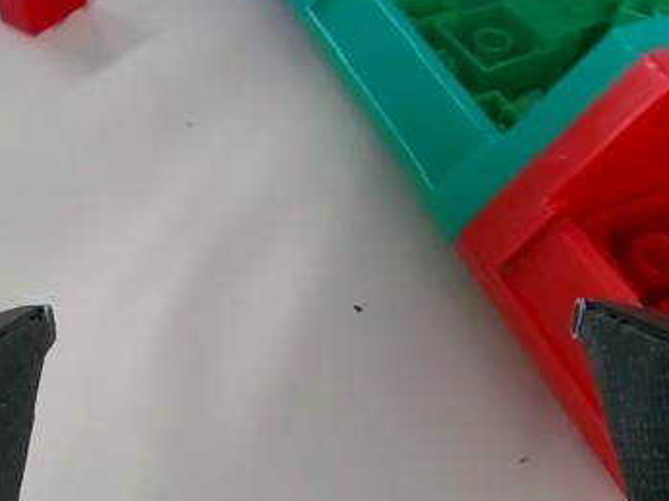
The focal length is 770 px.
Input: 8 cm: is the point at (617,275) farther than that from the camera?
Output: Yes
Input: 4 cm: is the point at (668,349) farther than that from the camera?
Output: Yes
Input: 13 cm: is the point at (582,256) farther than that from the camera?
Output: Yes
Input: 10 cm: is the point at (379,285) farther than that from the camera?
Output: Yes
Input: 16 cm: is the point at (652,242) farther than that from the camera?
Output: Yes
